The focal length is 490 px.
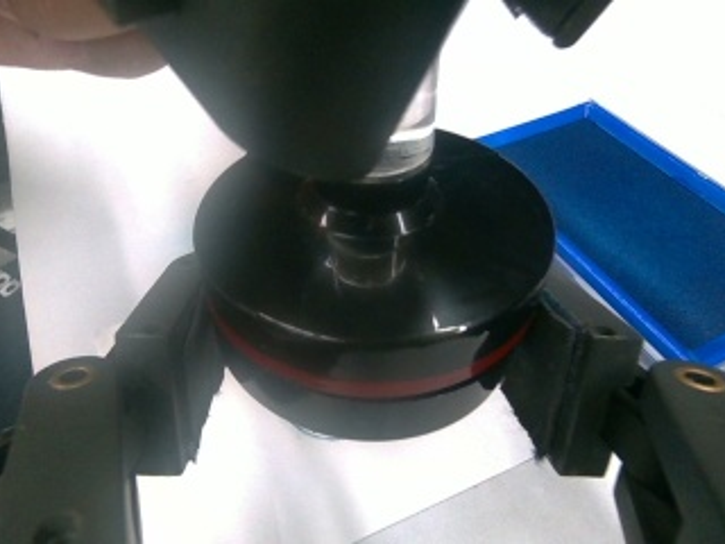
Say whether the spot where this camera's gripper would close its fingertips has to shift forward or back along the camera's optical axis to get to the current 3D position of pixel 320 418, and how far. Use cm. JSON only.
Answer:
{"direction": "back", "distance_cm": 3.3}

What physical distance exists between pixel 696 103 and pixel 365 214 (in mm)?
296

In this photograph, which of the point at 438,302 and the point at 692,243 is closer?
the point at 438,302

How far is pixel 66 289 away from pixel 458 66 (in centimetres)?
25.5

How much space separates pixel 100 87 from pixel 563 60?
0.950ft

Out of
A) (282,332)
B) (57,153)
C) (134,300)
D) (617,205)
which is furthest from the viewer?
(57,153)

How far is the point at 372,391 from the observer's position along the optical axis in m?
0.073

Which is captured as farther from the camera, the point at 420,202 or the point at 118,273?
the point at 118,273

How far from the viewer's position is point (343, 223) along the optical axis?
0.244 ft

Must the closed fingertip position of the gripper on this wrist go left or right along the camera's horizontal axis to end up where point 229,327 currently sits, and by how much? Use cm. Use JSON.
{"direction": "left", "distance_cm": 1.9}

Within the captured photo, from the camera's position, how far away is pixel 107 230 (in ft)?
0.715

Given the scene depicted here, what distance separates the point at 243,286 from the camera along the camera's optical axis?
7.2 centimetres

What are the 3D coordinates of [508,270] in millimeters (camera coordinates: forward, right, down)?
(76, 22, 0)

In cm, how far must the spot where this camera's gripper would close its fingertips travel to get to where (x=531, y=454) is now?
8.9

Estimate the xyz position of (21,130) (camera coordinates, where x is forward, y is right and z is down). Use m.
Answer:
(0.266, -0.197, -0.082)

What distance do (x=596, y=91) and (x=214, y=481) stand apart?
11.32 inches

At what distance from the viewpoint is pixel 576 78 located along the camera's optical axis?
1.002 ft

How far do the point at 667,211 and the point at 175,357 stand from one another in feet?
0.690

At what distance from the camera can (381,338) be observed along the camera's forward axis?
67mm

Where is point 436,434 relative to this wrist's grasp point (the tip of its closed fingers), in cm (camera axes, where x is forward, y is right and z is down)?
(5.1, 2.5, 4.6)

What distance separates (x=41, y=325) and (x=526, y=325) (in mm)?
185

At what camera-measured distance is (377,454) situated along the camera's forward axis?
6.23 inches

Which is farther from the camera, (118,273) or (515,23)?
(515,23)

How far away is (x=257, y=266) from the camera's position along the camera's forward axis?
74mm

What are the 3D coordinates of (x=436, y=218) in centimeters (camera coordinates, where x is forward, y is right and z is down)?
(8.0, 1.2, -0.9)

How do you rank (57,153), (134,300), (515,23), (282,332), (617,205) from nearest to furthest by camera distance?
(282,332)
(134,300)
(617,205)
(57,153)
(515,23)

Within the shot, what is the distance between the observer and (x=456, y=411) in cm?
8.3
